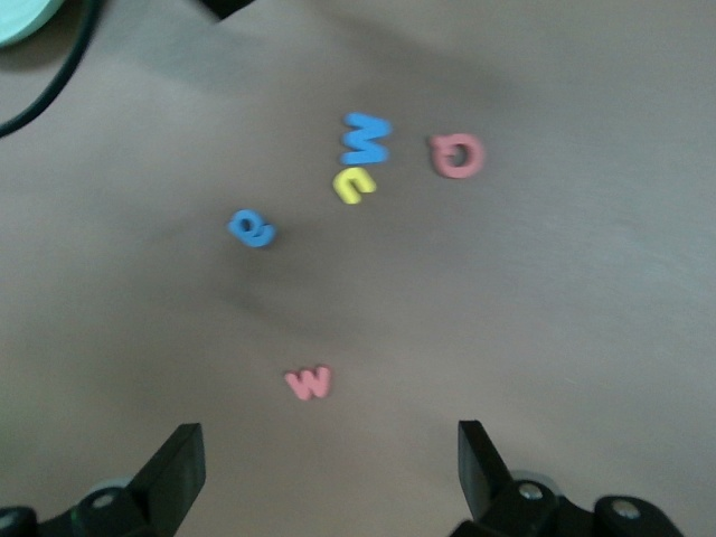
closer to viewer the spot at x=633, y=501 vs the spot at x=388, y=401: The spot at x=633, y=501
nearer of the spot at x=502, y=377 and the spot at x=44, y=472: The spot at x=502, y=377
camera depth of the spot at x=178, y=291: 36.5 centimeters
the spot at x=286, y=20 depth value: 33.1 centimeters
